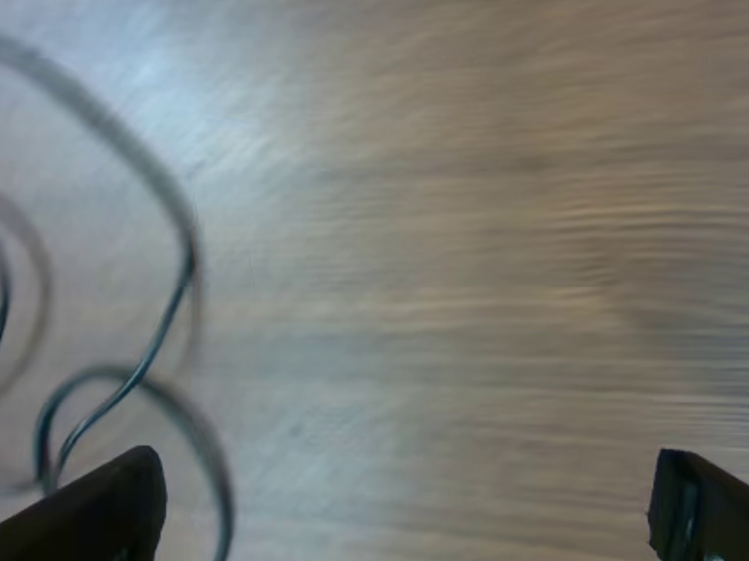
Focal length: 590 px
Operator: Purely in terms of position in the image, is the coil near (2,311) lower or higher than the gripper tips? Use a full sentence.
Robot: In the image, the coil near (2,311) appears higher than the gripper tips.
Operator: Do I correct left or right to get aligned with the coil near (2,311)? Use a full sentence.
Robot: The coil near (2,311) is positioned to the gripper's left.
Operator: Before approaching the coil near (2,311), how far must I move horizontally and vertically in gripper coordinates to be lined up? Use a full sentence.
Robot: The sideways and vertical offset from the gripper's axis to the coil near (2,311) is 0.172 meters to the left and 0.046 meters down.
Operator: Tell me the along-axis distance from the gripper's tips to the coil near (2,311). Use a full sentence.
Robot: Depth-wise, along the approach, the coil near (2,311) lies in front of the fingers by 0.137 meters.
